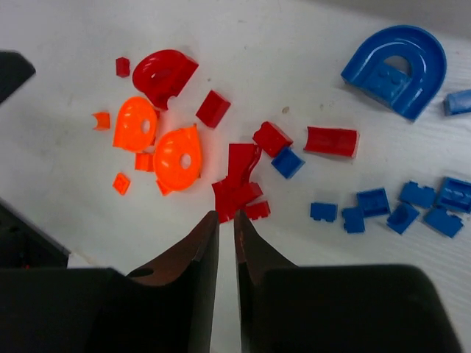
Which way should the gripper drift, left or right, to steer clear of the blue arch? left
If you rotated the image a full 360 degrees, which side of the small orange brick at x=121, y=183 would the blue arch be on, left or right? right
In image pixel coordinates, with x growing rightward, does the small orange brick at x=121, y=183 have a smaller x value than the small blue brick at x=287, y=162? yes
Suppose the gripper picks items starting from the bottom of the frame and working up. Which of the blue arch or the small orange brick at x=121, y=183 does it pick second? the blue arch
